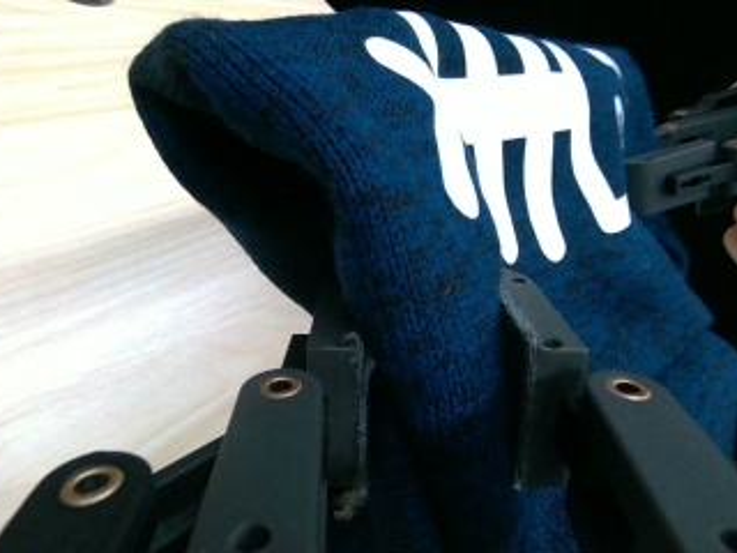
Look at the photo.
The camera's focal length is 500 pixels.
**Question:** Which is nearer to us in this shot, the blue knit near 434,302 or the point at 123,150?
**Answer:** The blue knit near 434,302

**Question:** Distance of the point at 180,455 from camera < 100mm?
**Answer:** Nope

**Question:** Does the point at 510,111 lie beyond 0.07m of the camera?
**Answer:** Yep

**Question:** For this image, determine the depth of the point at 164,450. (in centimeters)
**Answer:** About 20.2cm

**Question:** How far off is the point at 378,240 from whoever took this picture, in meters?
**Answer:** About 0.072m

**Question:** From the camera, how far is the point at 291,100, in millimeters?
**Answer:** About 70mm

